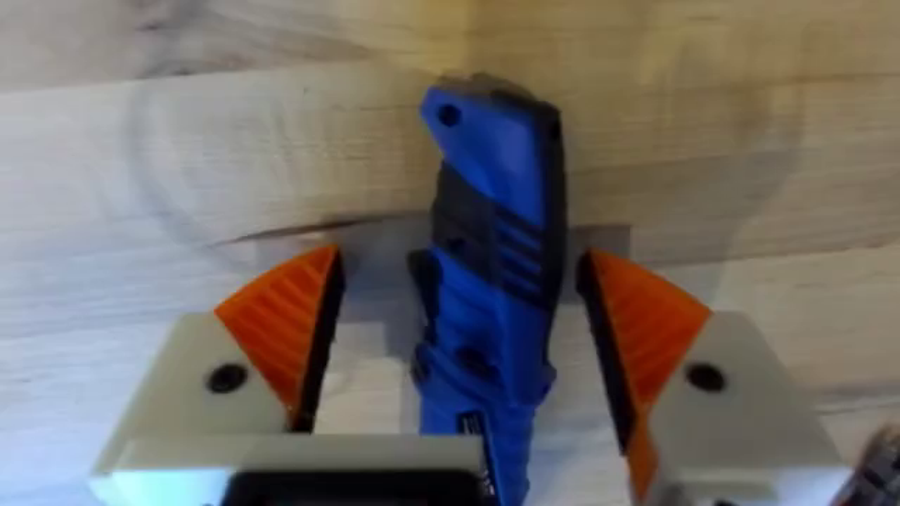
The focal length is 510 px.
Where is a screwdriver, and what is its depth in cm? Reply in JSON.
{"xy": [491, 211], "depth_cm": 18.3}
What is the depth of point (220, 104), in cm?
17.8
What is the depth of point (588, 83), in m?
0.19
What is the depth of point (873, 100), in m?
0.20
